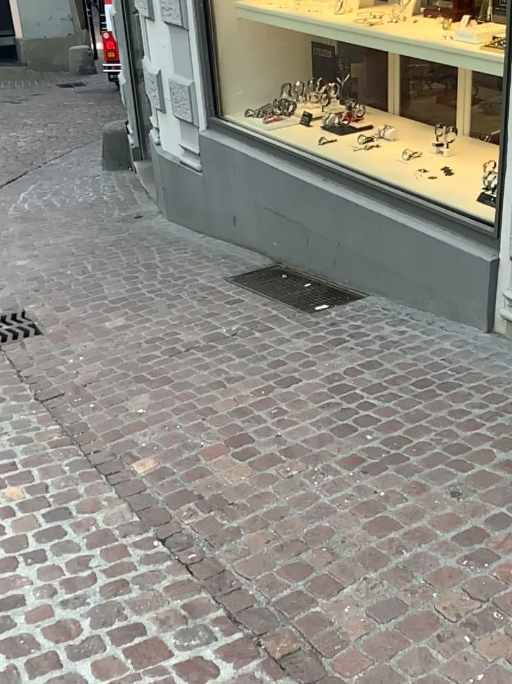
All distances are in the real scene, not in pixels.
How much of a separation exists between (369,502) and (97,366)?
1.80 meters

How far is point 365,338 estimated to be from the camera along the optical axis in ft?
14.2

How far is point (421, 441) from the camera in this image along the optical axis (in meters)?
3.34

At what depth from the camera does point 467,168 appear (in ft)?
15.9

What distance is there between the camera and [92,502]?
327 cm

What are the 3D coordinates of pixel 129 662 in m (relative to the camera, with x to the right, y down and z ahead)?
(-0.31, 0.79, 2.44)

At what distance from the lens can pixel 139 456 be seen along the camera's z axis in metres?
3.57

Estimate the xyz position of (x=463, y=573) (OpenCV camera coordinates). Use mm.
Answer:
(551, 614, 2617)

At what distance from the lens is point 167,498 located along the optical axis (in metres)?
3.25

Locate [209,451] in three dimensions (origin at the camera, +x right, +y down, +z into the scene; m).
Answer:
(-0.16, 0.39, 3.53)

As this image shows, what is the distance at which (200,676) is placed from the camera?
2373mm

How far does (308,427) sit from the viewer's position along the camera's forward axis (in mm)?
3588

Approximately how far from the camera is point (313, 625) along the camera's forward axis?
8.29ft
